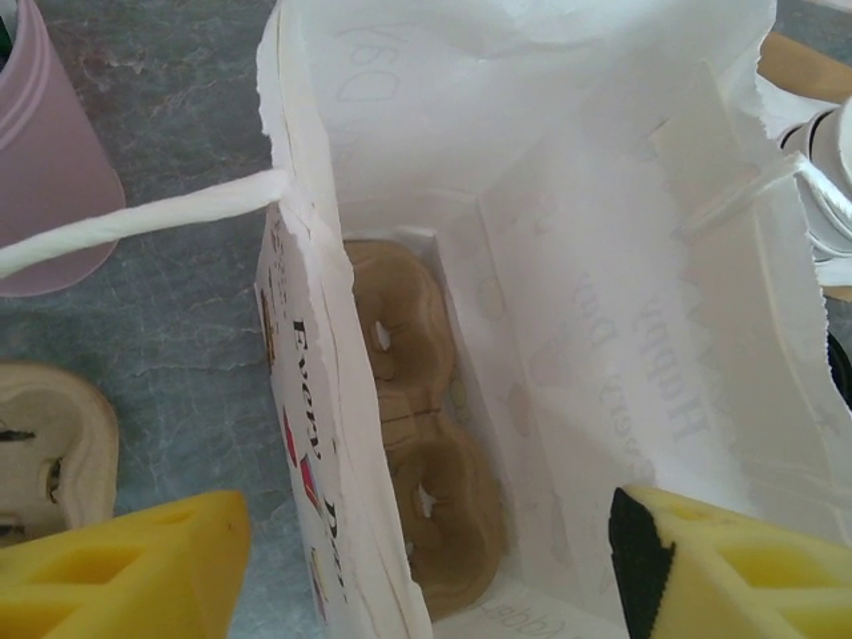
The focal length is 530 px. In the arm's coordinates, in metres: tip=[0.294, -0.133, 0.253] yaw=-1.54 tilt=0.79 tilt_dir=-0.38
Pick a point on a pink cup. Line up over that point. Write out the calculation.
Pink cup: at (40, 175)
Spot straight below the gripper: (281, 476)
Offset right in the image ≈ -0.113 m
Offset up in the image ≈ 0.121 m
Image right, in the arm's axes = (cos(yaw), sin(yaw)) = (cos(-1.54), sin(-1.54)) = (0.031, -1.000)
Image up, in the arm's axes = (-sin(yaw), cos(yaw)) = (1.000, 0.031)
Move = offset right · image right + offset up · image up = -0.113 · (0.031, -1.000) + 0.121 · (1.000, 0.031) = (0.117, 0.117) m
Goal = tip + move = (0.294, -0.133) + (0.117, 0.117) = (0.411, -0.016) m
Distance to move = √(0.117² + 0.117²) = 0.165 m
Lined up to begin with (within 0.02 m)? 0.165 ≥ 0.02, so no
